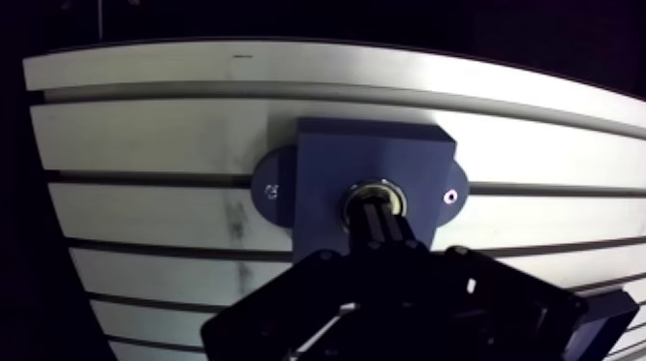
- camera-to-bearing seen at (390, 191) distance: 17.4 centimetres
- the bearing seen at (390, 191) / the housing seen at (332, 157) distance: 3.2 centimetres
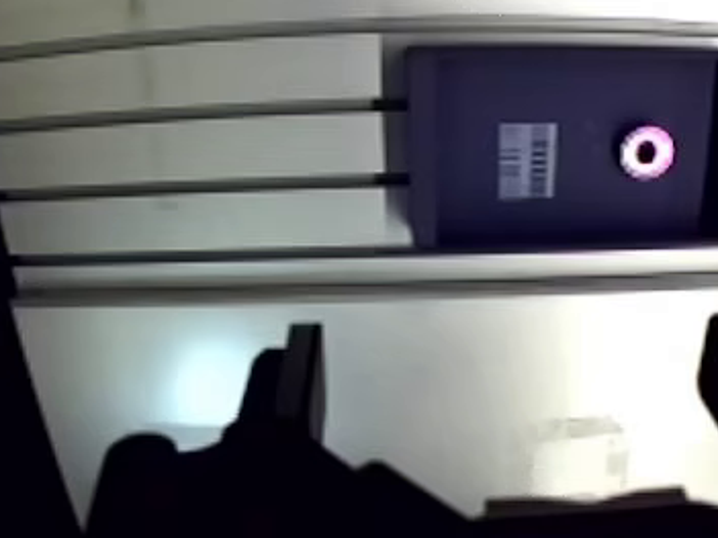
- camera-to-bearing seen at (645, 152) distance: 48.0 centimetres
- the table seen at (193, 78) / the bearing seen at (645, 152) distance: 29.1 centimetres
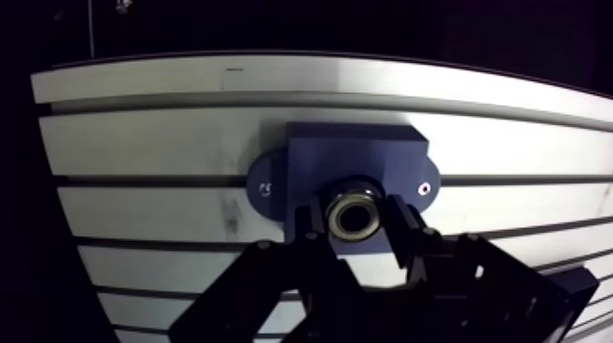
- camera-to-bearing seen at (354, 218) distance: 18.1 centimetres
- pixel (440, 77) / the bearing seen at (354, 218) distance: 9.5 centimetres
